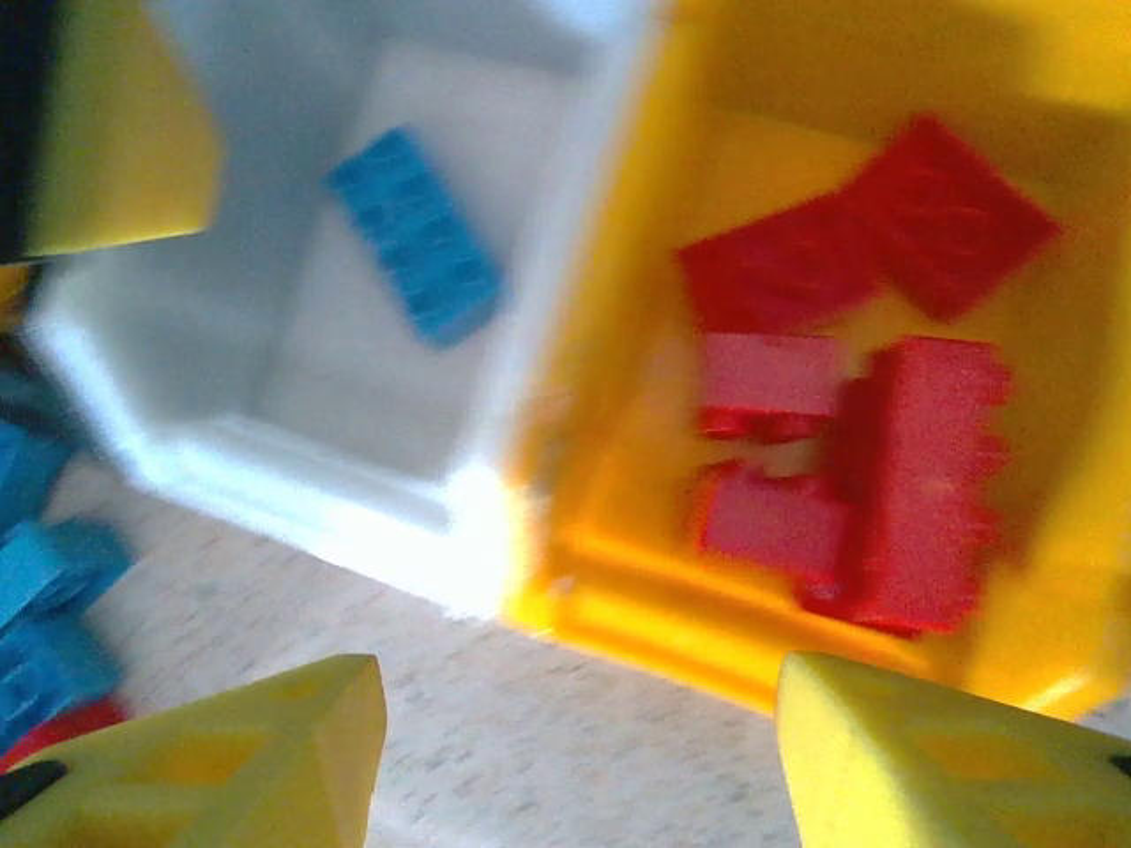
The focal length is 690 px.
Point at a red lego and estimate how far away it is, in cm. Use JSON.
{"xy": [951, 228], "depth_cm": 18.3}
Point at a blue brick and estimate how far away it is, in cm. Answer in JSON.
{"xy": [442, 272], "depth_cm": 20.9}
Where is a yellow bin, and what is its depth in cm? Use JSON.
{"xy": [771, 96], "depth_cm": 20.4}
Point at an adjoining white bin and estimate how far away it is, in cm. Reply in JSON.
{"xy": [241, 361], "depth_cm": 22.2}
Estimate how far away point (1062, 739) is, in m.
0.07
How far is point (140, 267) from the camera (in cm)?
17.3
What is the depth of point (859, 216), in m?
0.19
